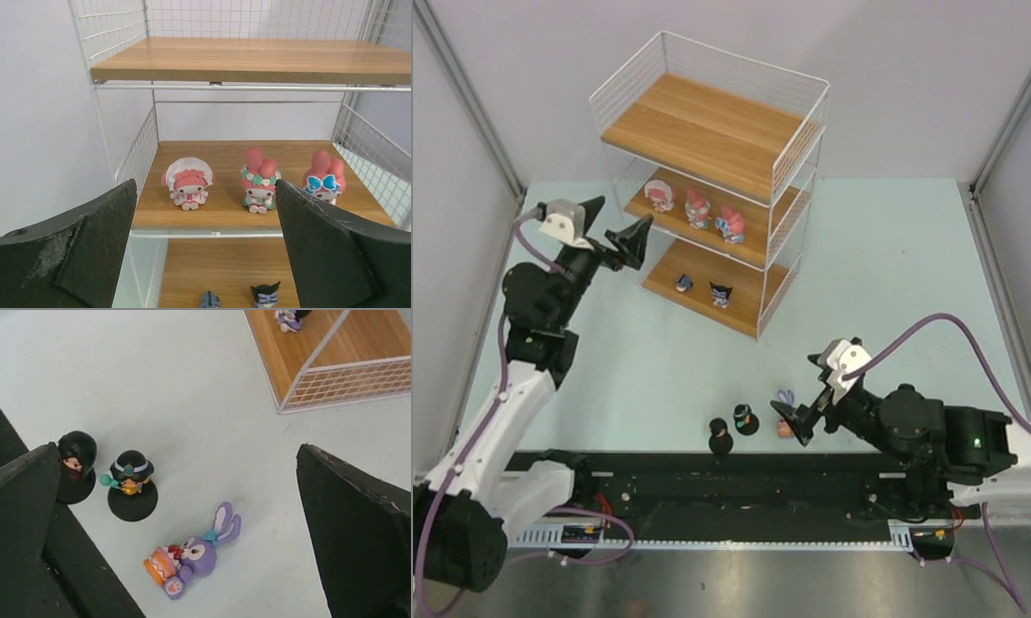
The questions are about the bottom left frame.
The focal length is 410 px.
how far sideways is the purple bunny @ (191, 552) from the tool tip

1.1 centimeters to the right, more or less.

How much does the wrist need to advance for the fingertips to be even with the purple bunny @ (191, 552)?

4.0 centimeters along the approach axis.

